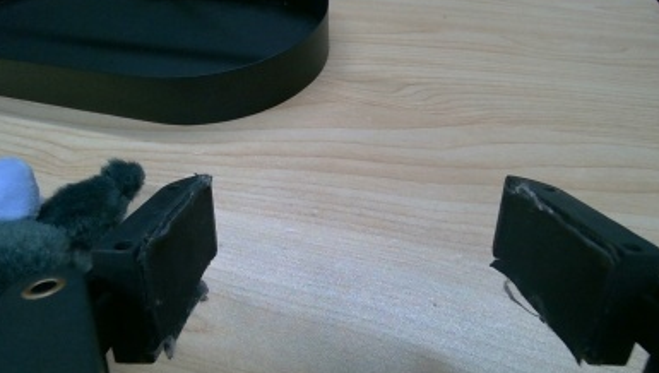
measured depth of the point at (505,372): 118 mm
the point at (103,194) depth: 127 mm
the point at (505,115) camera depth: 199 mm
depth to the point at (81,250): 115 mm
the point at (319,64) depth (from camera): 221 mm
